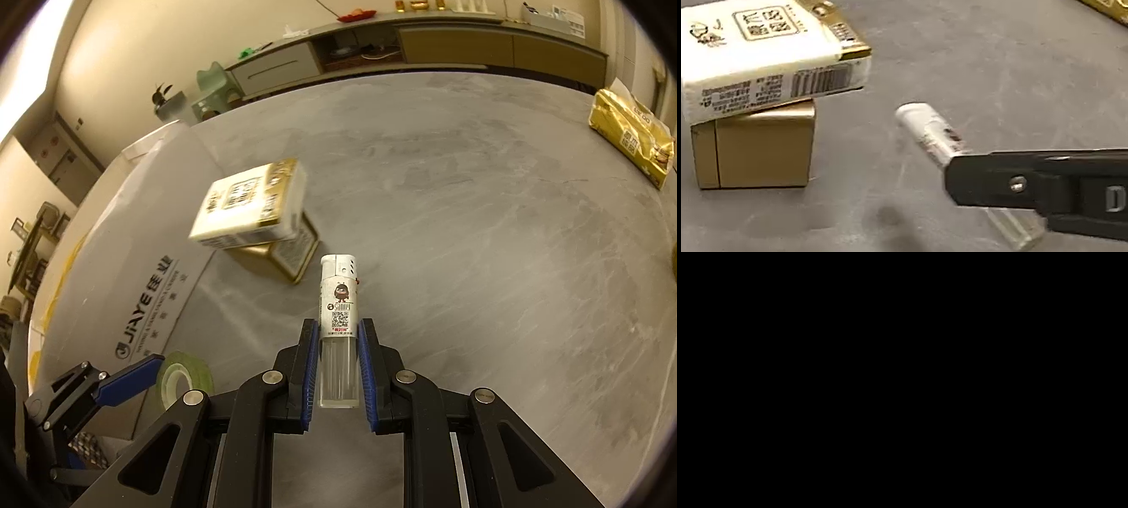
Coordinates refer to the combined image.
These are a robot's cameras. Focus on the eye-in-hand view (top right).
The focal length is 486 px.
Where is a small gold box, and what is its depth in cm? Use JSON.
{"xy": [752, 151], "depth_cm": 20.2}
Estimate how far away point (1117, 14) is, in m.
0.421
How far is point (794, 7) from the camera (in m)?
0.194
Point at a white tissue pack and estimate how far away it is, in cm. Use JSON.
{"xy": [761, 52], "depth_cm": 17.1}
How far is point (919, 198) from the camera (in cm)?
23.3
